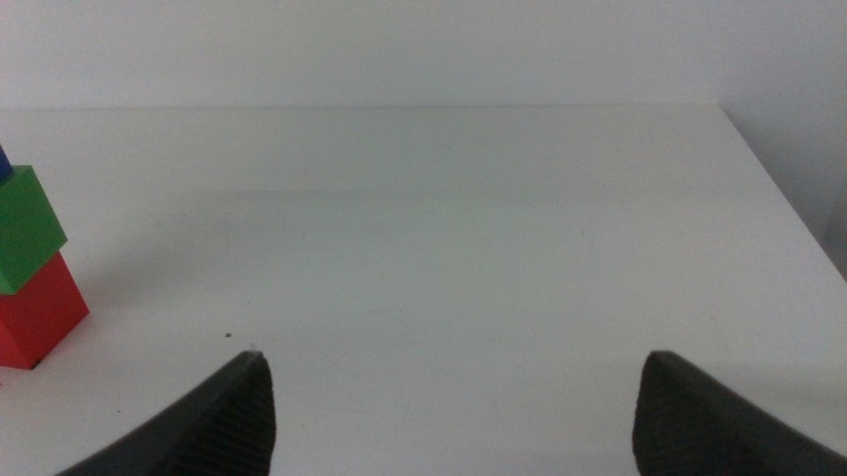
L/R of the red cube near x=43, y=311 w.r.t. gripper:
left
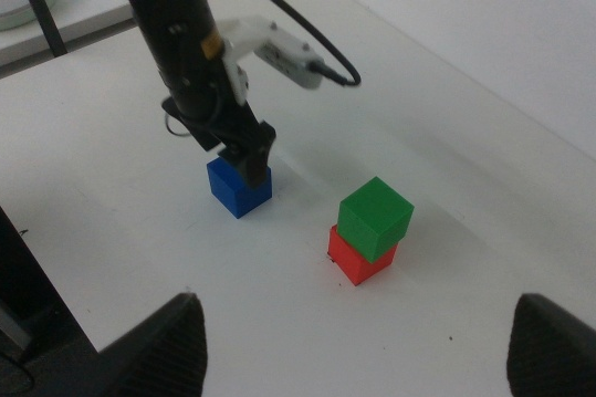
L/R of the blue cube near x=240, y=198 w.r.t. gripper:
left
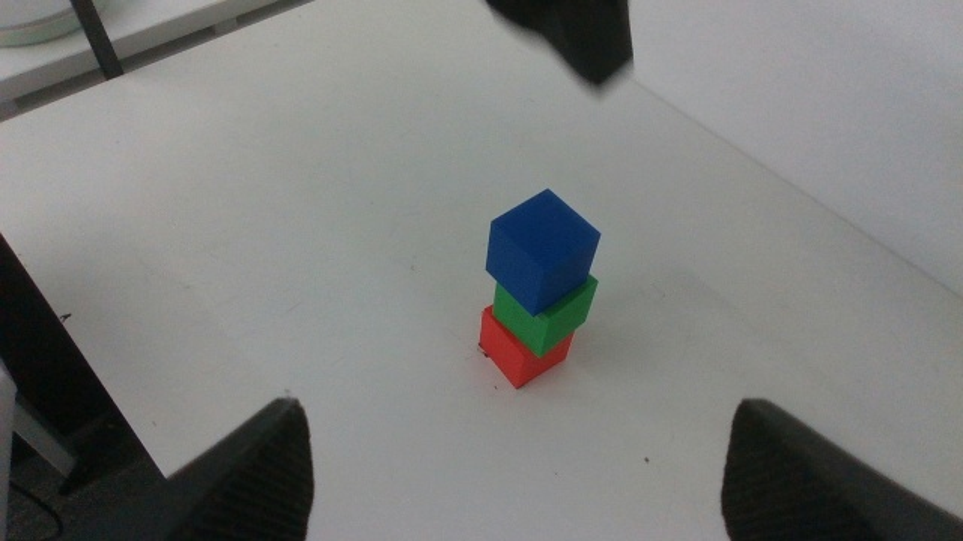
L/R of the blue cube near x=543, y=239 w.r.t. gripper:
right
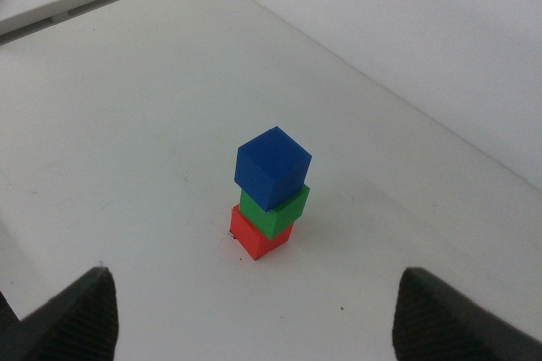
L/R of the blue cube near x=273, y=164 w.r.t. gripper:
right
